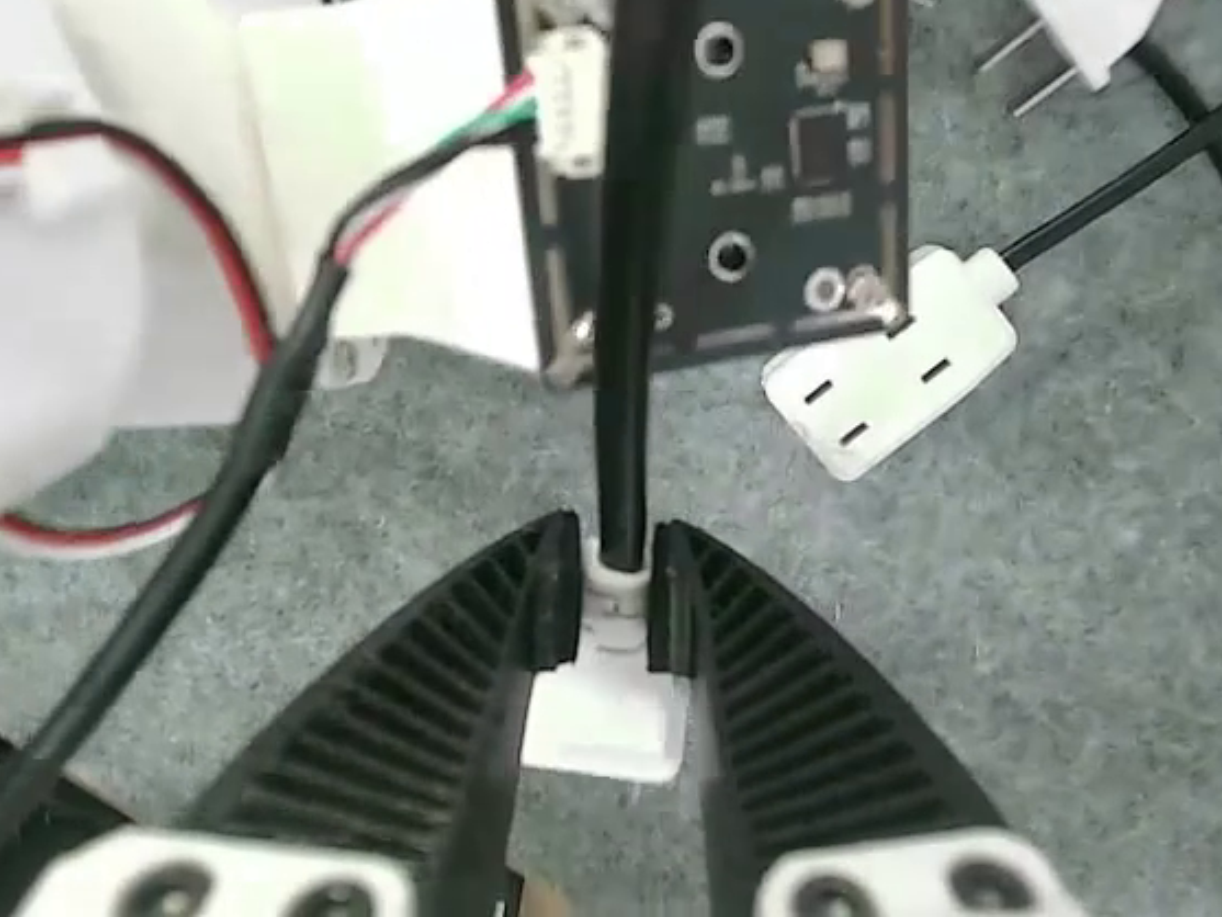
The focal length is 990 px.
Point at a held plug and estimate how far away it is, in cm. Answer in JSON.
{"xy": [597, 720], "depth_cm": 13.1}
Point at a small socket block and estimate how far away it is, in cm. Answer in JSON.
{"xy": [894, 382], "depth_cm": 20.9}
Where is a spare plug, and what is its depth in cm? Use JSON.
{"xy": [1106, 3], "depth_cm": 19.4}
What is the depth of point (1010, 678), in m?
0.25
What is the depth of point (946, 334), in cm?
20.6
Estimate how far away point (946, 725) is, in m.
0.26
